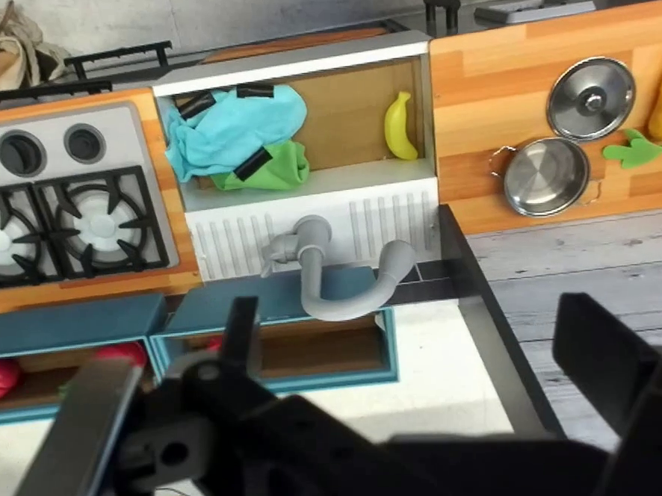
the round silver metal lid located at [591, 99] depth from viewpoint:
63.0 centimetres.
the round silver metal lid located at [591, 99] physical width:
9.5 centimetres.
